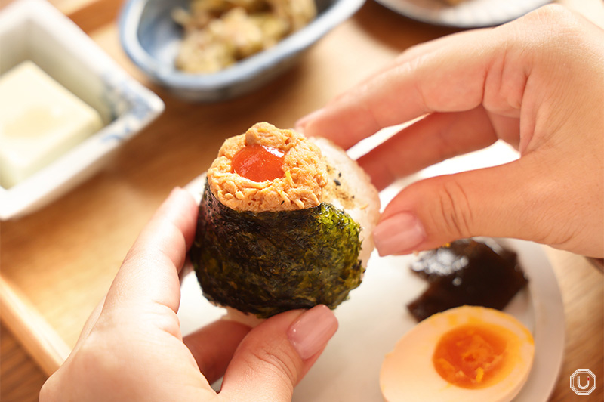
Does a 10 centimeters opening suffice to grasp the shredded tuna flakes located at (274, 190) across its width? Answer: yes
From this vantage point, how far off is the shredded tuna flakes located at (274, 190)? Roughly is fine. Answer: about 28 centimeters
